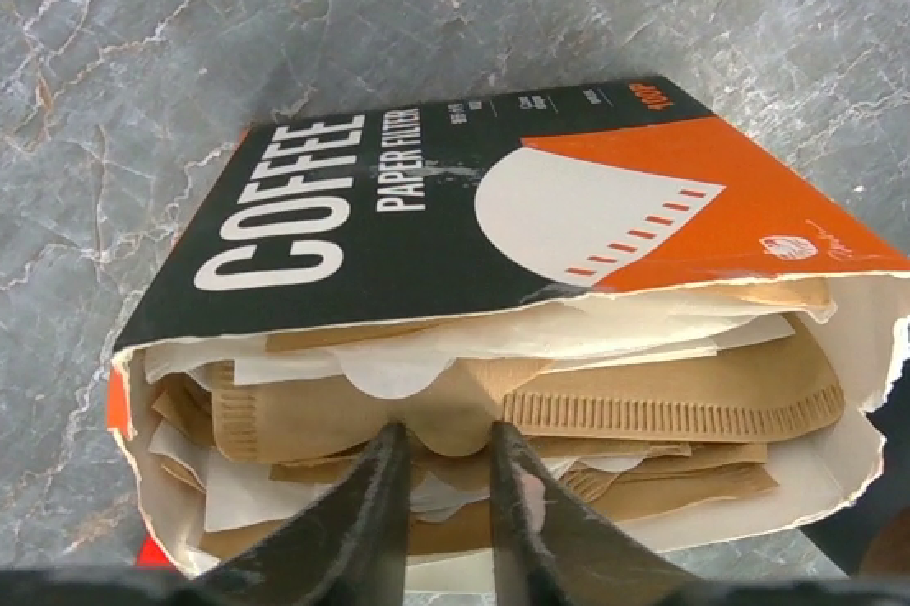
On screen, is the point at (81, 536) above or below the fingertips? In the camera image, the point at (81, 536) is below the fingertips.
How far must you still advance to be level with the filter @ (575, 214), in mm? Approximately 25 millimeters.
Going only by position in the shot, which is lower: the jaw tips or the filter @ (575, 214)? In the shot, the jaw tips appear lower than the filter @ (575, 214).
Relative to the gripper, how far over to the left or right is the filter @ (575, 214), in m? 0.025 meters to the right or so.
